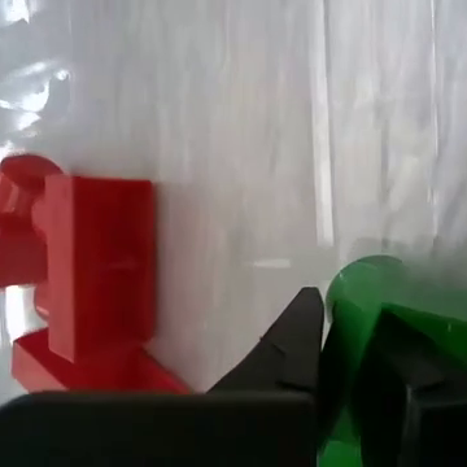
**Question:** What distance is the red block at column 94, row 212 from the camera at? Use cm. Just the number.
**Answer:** 14.7

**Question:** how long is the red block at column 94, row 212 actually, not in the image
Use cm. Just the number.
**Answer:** 6.3

